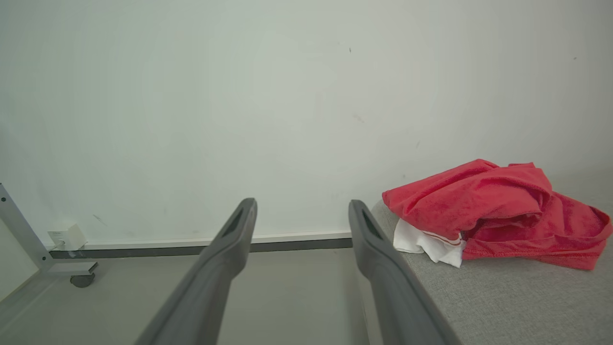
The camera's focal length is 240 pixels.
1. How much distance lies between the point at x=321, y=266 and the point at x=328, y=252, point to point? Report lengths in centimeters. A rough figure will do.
about 6 cm
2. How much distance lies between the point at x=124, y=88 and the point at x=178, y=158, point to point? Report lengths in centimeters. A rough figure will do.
about 22 cm
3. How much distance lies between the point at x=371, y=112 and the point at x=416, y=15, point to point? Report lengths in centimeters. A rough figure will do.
about 22 cm
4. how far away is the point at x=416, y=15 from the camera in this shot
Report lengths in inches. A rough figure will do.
about 20 in
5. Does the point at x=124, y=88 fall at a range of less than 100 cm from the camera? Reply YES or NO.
YES
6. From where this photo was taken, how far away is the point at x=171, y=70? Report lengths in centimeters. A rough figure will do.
about 58 cm
